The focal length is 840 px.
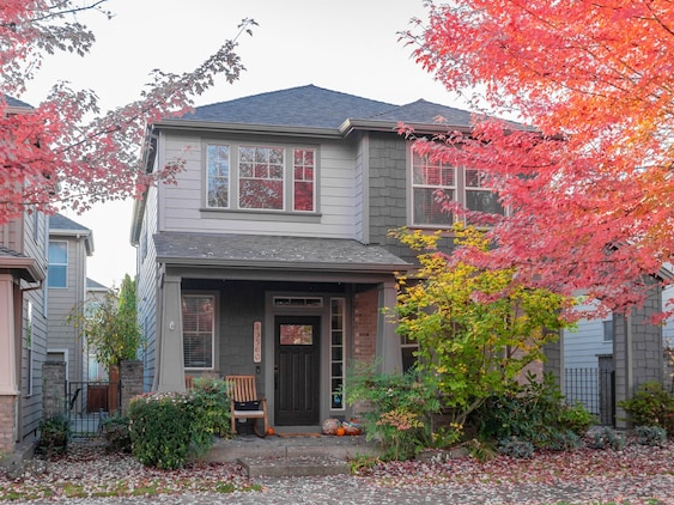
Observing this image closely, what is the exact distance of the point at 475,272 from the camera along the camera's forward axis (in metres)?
13.6

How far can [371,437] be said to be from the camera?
12.4 metres

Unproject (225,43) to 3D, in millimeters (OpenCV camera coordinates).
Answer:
(-1167, -2190, 8815)

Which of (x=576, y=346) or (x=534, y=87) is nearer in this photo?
(x=534, y=87)

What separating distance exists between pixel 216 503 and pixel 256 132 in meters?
7.60

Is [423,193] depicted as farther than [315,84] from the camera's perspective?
No

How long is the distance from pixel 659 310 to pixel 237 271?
856cm

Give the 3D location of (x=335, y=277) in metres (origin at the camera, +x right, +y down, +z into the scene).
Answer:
(-0.02, 0.41, 13.90)

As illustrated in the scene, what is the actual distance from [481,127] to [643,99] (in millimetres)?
2497

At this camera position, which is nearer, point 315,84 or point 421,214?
point 421,214

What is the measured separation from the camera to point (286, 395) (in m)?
15.4

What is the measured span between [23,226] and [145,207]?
25.2ft

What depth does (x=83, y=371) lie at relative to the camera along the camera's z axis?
27.7 metres

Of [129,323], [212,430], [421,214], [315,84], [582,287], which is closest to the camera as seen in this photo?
[582,287]

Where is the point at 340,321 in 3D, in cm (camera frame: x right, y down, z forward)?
(7, 129, 1579)

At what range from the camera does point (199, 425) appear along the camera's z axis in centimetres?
1179

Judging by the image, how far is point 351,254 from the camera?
568 inches

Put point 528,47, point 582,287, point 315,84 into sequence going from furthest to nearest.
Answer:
point 315,84, point 582,287, point 528,47

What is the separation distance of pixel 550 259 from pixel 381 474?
392 centimetres

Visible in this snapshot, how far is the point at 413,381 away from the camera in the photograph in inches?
513

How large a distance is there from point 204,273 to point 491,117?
212 inches

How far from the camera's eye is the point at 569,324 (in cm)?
1268

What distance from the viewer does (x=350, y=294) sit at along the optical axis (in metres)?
15.8
